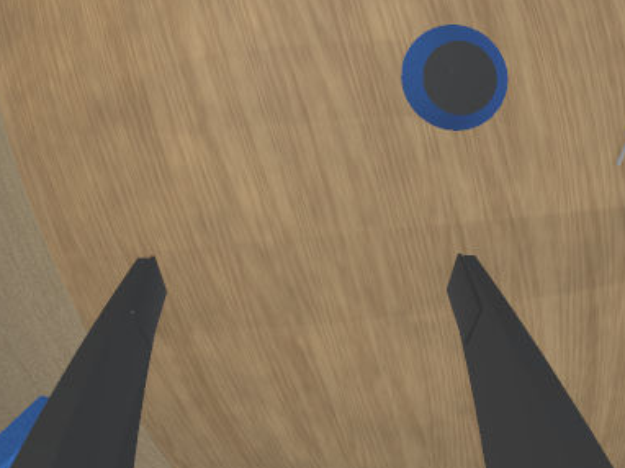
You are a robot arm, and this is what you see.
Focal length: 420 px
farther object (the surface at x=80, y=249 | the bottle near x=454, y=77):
The surface at x=80, y=249.
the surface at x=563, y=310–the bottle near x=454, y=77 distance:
24.9 cm.
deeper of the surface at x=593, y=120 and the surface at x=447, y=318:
The surface at x=447, y=318.
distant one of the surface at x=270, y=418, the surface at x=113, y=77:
The surface at x=270, y=418.
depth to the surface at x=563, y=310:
30.0 cm.
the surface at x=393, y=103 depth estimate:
28.3 cm.
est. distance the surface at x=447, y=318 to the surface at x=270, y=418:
23.5 cm.
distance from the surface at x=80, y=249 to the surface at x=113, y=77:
20.2 cm.
